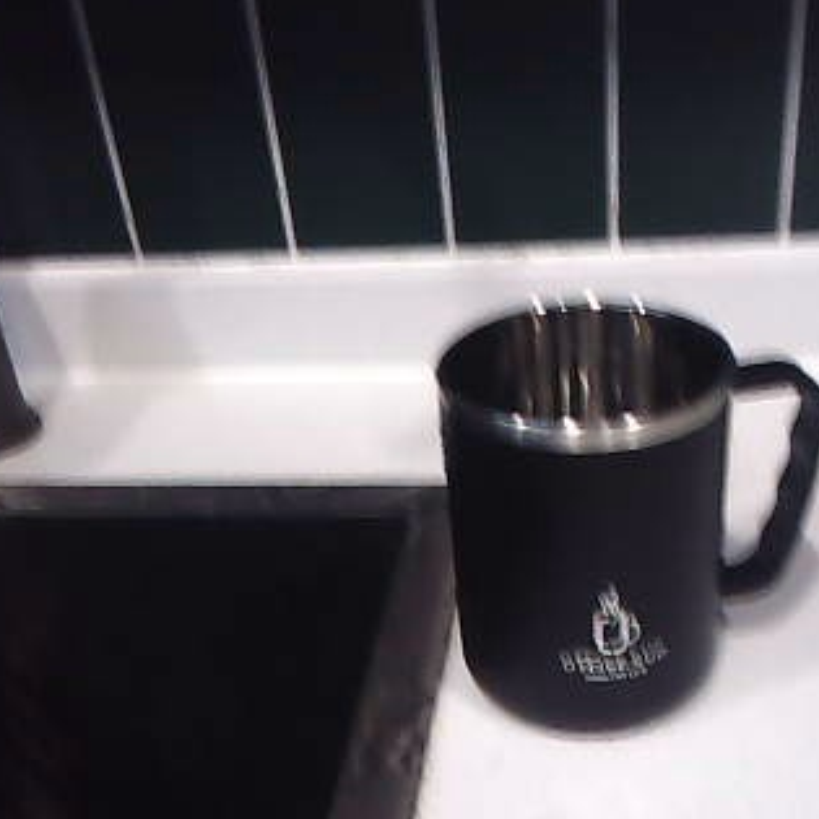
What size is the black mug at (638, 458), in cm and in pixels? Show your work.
Actual size: about 12.4 cm
Edges: (625, 307), (661, 712)
Apparent size = sqrt((661 - 625)^2 + (712 - 307)^2) = 407 px
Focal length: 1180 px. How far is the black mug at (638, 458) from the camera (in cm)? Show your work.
Depth = focal length * actual size / apparent size = 1180 * 12.4 / 407 = 36.0 cm
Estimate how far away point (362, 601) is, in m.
0.49
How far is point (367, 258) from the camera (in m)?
0.57
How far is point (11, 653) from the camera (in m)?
0.54
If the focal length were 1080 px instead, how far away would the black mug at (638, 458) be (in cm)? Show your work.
Depth = focal length * actual size / apparent size = 1080 * 12.4 / 407 = 32.9 cm
